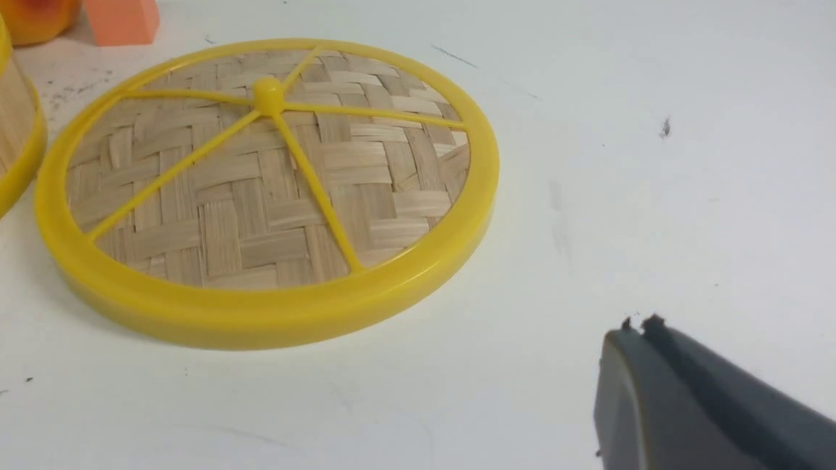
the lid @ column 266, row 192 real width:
21.0 centimeters
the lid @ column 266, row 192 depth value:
29.1 centimeters
